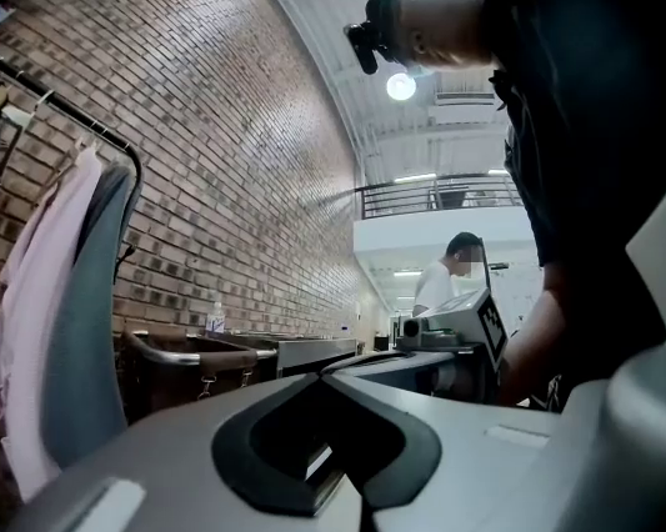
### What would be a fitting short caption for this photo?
Gripper's view of a bright brick-walled workspace

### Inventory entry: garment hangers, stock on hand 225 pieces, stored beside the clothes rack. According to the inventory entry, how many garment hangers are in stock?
The entry lists 225 pieces in stock.

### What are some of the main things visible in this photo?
There are clothes on a rack, a brick wall, a plastic bottle, a balcony railing, ceiling lights and two people.

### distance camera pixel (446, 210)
Roughly 116.3 inches

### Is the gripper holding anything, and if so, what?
No, the gripper doesn't appear to be holding anything.

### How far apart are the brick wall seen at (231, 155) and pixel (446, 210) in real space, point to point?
Roughly 127.0 inches

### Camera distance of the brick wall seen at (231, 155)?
Roughly 36.2 inches

